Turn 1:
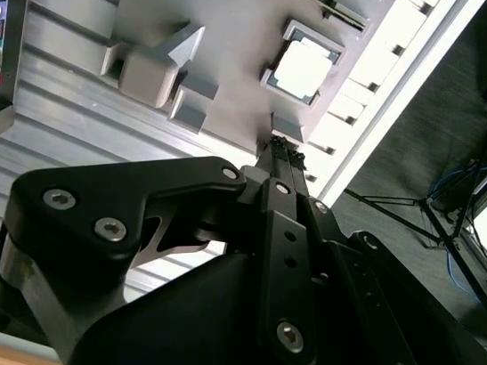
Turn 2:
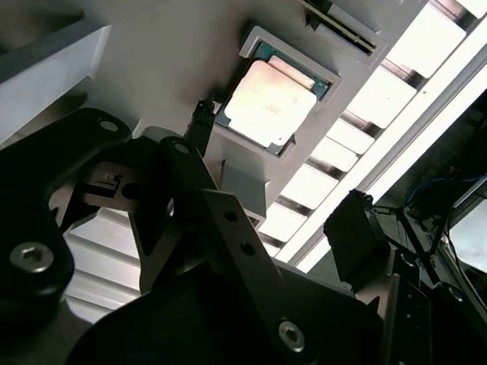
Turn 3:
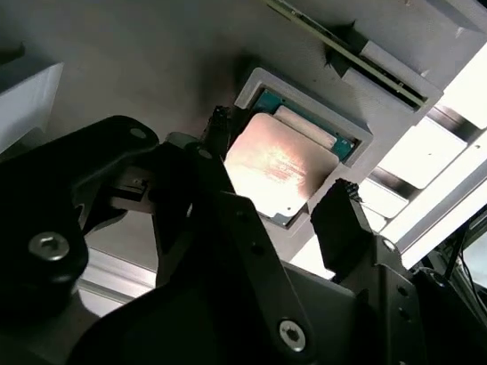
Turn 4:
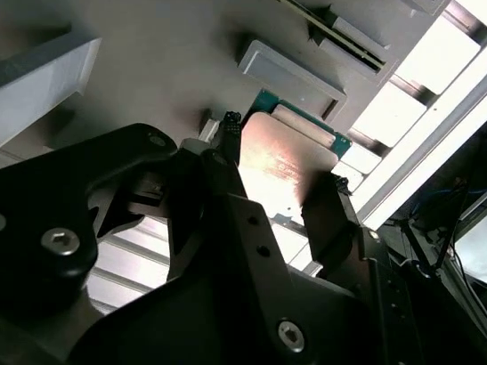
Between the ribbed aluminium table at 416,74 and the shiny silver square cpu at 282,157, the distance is 107 millimeters.
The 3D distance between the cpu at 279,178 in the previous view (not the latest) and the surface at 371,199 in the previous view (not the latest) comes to 63 millimeters.
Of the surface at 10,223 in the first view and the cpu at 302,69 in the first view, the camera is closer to the surface at 10,223 in the first view.
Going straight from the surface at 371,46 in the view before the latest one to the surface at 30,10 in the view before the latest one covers 125 millimeters.
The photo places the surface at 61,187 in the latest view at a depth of 76 millimeters.
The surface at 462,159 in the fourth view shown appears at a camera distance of 1147 millimeters.
